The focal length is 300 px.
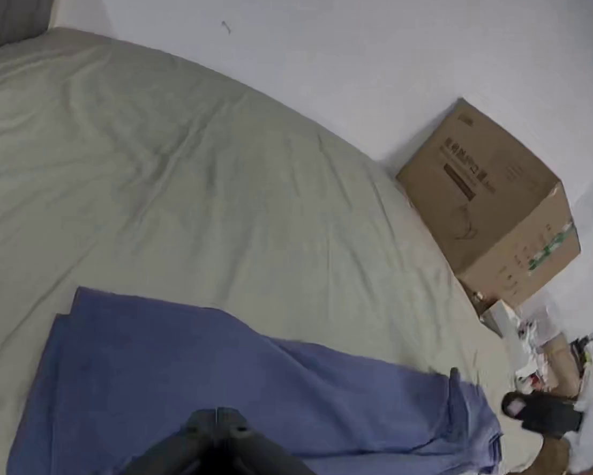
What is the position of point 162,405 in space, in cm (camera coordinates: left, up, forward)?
(9.2, -11.9, 17.9)

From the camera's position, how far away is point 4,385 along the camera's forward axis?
11.3cm

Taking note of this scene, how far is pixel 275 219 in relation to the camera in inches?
17.84

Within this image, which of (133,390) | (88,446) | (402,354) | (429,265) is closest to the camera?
(88,446)

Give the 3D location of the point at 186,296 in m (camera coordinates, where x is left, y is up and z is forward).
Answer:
(0.100, -0.053, 0.263)

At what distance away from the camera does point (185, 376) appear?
206mm

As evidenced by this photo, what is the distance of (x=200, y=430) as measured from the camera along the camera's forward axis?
0.257 ft

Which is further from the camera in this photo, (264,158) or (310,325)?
(264,158)

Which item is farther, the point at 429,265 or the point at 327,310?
the point at 429,265

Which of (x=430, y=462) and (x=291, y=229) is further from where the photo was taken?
(x=291, y=229)

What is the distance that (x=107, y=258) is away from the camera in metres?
0.236

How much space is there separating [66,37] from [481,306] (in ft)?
5.294

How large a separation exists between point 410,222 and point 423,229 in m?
0.094

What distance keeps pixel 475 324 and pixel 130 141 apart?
95.8 cm

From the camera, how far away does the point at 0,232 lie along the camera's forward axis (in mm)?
178

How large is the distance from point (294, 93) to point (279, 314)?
0.982m

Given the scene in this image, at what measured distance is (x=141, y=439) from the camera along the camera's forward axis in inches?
5.99

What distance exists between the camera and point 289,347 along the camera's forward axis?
29.6cm

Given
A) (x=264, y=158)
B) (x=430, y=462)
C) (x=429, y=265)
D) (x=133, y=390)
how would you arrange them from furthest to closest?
(x=429, y=265), (x=264, y=158), (x=430, y=462), (x=133, y=390)

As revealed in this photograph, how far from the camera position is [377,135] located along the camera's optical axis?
1.255 m

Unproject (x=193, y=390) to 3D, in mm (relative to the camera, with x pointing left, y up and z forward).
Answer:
(75, -116, 203)

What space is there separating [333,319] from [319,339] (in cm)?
4.8

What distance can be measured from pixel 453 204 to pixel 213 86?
0.911 metres
